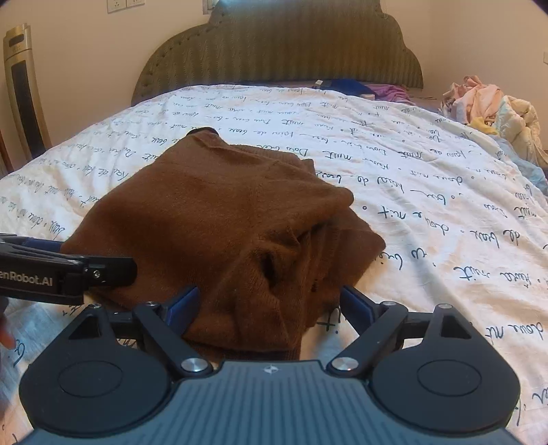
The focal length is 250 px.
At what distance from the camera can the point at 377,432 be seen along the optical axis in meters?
0.035

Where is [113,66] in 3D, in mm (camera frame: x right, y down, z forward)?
(-605, -627, 683)

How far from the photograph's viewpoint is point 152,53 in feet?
2.324

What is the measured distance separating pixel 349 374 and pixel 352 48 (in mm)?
1173

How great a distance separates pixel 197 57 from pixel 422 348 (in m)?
1.020

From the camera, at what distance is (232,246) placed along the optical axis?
11.9 cm

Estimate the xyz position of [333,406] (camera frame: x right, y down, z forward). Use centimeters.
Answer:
(1.3, 3.6, 4.2)

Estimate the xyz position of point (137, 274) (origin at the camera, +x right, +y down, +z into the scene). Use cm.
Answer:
(-7.4, 2.4, 12.5)

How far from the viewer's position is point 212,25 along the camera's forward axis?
27.42 inches

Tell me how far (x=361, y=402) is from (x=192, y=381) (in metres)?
0.038

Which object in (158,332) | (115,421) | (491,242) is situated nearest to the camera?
(115,421)

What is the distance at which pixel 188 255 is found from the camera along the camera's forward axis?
4.76 inches

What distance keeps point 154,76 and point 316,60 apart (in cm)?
63.7

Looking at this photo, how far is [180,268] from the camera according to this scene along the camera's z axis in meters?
0.122

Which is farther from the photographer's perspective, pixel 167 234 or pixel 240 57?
pixel 240 57

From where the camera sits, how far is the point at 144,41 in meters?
0.667

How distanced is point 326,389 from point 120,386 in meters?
0.047

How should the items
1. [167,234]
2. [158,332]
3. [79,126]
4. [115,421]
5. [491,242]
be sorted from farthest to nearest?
[79,126], [491,242], [167,234], [158,332], [115,421]

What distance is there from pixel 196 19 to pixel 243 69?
0.285 meters

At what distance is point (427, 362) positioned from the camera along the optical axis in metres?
0.050

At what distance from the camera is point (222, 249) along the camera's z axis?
0.119 m

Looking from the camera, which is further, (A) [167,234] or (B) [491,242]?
(B) [491,242]

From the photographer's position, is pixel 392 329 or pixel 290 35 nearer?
pixel 392 329
